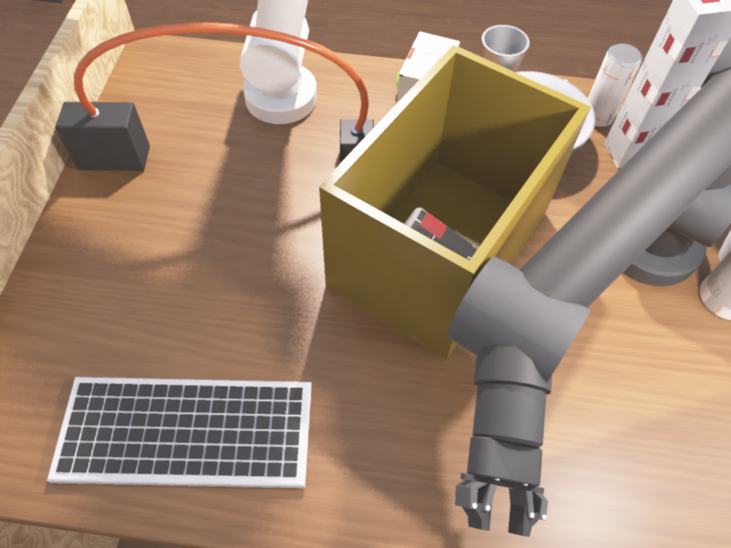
The distance between the camera and the keyboard at (184, 433) comes out to 773 mm.
The distance between the camera and the spot at (29, 463) comes out to 767 mm.
The distance between the camera and the cup at (505, 45) comes out to 1104 mm.
The distance between the camera and the can at (614, 82) comes out to 998 mm.
The distance between the camera and the spot at (406, 244) comes out to 699 mm.
The distance between the camera and the spot at (242, 481) comes out to 748 mm.
In the real scene, the cup at (505, 45) and the keyboard at (184, 433) are separated by 819 mm, point to point.
Of the two, the spot at (454, 518) and the spot at (464, 218), the farther is the spot at (464, 218).
